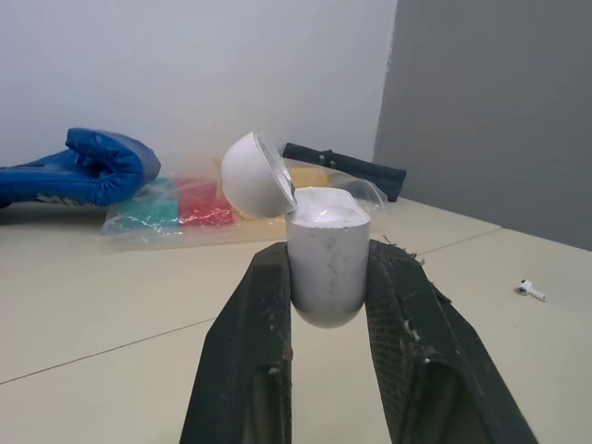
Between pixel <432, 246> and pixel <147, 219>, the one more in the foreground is pixel <147, 219>.
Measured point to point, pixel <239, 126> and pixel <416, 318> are 68.3 centimeters apart.
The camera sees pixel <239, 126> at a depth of 70.2 centimeters.
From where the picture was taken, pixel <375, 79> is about 88.6 centimeters away.
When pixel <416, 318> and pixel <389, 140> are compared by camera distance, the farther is pixel <389, 140>.
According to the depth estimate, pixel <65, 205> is 46.6 centimeters from the camera.
